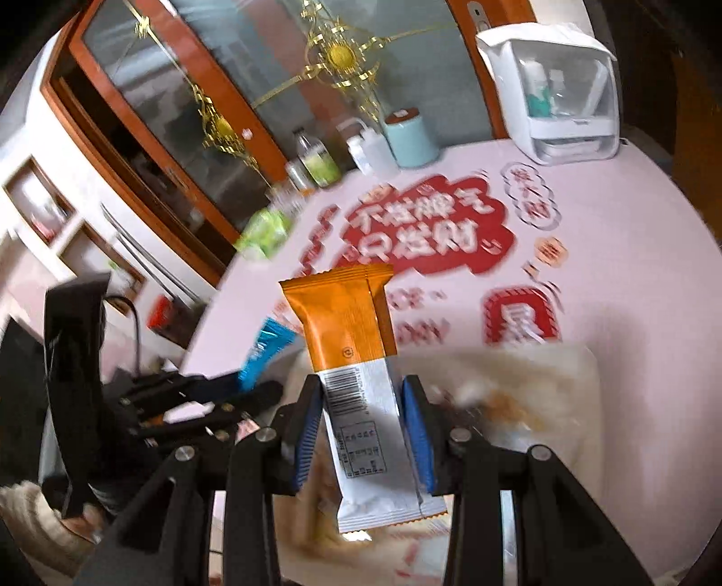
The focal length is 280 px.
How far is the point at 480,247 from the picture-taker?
38.2 centimetres

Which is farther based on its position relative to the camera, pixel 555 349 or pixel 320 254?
pixel 320 254

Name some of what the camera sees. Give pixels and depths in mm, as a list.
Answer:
- orange-and-white snack bar (357, 361): 120 mm

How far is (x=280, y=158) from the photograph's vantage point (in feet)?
2.363

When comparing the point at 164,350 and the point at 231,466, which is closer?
the point at 231,466

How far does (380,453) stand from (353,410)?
2.2cm

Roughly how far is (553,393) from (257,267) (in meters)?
0.636

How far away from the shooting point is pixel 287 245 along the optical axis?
2.047 feet

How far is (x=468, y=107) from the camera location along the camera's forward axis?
1.705 feet

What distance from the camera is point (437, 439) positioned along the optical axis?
75 mm

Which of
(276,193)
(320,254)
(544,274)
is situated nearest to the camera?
(544,274)

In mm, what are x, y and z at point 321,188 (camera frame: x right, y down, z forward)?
(-112, -338, 709)

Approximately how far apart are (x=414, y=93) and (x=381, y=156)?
0.203 m

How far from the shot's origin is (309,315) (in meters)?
0.126

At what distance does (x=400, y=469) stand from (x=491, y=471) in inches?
2.17

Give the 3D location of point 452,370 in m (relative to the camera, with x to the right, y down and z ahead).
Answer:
(0.086, 0.057, 0.248)

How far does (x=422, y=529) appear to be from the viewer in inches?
6.82

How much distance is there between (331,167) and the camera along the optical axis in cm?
66.0
